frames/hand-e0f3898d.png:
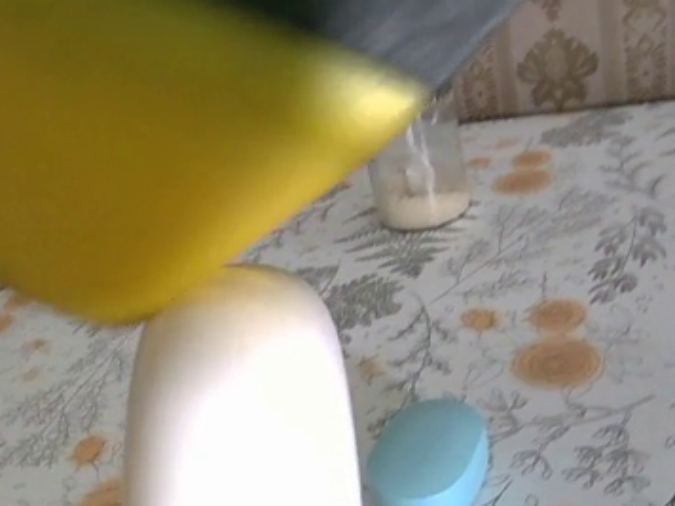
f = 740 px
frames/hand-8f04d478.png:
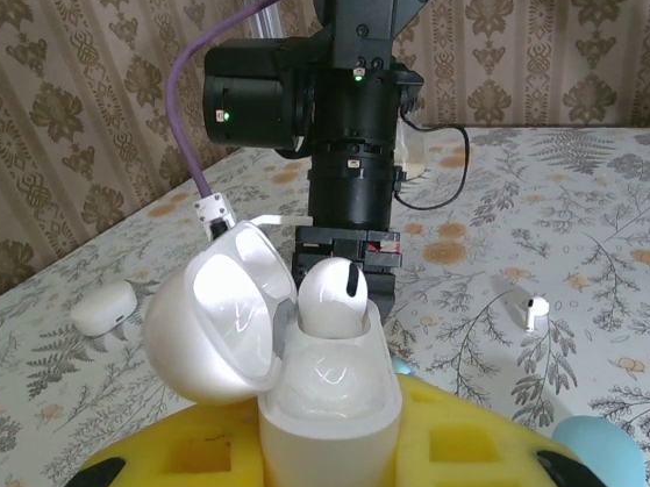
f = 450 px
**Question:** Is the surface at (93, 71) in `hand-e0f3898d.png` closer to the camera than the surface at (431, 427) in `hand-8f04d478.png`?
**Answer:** Yes.

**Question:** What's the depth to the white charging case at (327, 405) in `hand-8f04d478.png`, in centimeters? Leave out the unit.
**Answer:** 6.2

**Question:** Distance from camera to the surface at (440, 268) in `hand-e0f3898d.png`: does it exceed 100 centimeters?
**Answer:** No.

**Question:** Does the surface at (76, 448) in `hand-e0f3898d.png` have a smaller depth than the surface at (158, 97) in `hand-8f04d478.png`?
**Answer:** Yes.

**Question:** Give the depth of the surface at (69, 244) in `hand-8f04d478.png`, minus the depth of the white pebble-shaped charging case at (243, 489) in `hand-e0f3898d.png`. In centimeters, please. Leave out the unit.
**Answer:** 53.5

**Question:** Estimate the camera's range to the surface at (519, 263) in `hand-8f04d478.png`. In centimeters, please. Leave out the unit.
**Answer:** 39.7

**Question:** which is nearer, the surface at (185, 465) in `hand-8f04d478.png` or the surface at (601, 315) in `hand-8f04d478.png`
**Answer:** surface at (185, 465) in `hand-8f04d478.png`

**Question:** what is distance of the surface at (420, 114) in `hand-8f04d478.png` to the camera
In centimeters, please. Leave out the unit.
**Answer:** 79.3

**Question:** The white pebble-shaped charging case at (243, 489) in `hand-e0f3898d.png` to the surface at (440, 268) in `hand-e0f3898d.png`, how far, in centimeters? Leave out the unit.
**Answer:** 42.1

